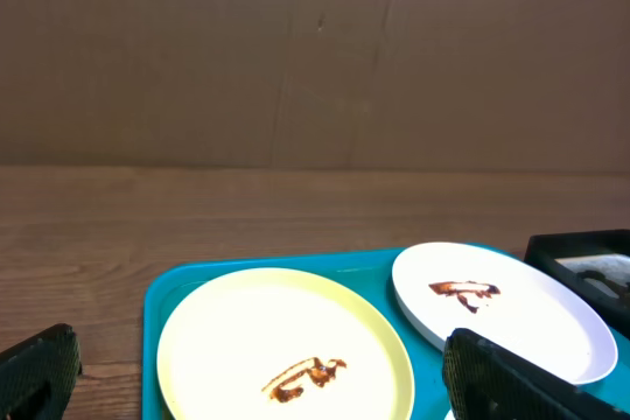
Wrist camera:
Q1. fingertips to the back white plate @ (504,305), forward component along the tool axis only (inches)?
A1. About 9 in

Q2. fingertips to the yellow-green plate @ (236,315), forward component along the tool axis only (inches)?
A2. About 7 in

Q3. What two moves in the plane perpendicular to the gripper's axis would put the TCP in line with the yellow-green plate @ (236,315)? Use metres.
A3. 0.02 m left and 0.15 m down

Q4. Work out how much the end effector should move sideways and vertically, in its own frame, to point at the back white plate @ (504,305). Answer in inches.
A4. 9 in right and 7 in down

